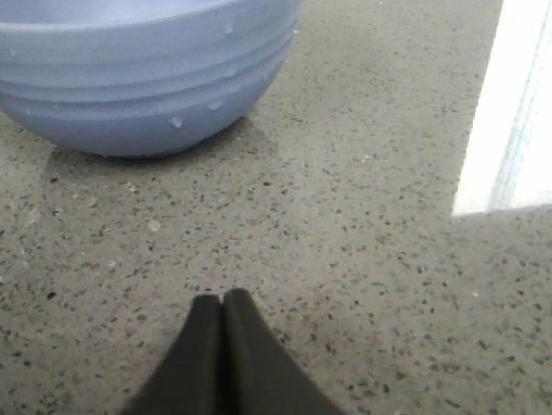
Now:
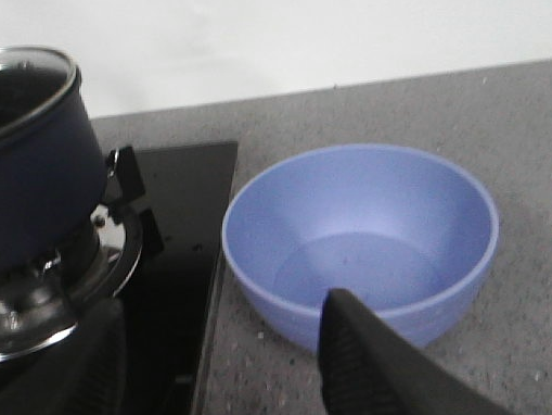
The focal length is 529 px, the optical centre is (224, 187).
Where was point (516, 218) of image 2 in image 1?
[343, 35]
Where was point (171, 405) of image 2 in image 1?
out of view
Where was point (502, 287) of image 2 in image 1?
[326, 88]
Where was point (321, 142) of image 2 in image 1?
out of view
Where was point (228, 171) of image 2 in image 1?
hidden
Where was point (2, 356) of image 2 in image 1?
out of view
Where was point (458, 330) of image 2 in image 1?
[273, 129]
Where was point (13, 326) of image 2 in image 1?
out of view
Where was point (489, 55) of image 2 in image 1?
out of view
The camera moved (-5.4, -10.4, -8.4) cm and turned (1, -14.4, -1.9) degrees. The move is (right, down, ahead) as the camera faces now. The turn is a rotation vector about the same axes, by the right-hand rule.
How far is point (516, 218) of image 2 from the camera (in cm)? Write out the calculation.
In image 1: (343, 35)
Lens distortion: small
With the camera's turn undone = (343, 35) rotated by (-1, 14.4, 1.9) degrees = (499, 38)
Parallax in y = 38 - 218 = -180 px
Pixels from centre = 38 - 187 = -149 px
Depth = (focal length * move down - pixels from centre * move ahead) / parallax = (529 * (-10.4) - (-149) * (-8.4)) / (-180) = (-5501.6 - 1251.6) / (-180) = -6753.2 / (-180) = 37.5 cm
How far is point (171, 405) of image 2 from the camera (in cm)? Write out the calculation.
In image 1: out of view, so can't triangulate
Depth ~ 30.4 cm
